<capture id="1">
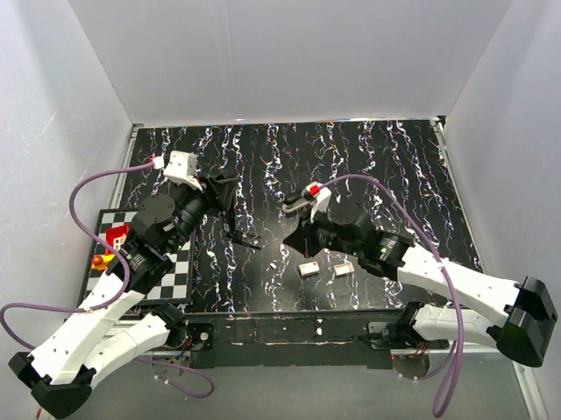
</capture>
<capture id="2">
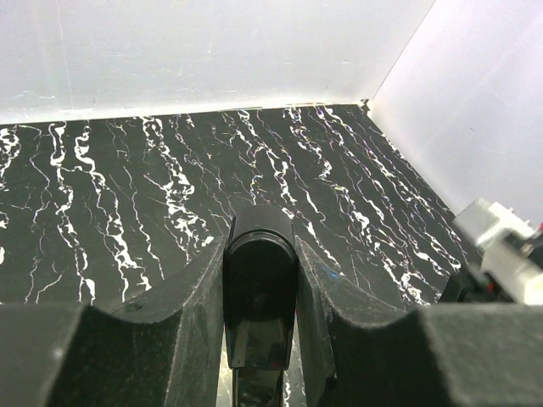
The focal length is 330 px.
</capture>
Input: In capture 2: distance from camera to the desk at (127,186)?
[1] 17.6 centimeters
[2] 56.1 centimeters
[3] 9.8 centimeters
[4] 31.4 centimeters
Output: [2]
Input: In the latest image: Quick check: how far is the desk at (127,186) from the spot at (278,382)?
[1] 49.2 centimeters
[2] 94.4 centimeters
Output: [1]
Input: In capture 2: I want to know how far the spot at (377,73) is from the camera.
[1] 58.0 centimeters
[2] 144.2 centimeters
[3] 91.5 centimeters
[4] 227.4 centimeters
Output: [3]
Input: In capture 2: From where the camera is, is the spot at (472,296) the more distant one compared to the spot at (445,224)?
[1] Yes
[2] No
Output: [2]
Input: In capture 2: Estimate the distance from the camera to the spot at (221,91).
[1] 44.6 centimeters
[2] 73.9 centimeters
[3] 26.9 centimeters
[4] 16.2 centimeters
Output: [2]
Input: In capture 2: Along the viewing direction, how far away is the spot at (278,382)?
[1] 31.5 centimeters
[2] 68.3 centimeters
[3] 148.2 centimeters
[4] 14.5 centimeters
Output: [4]
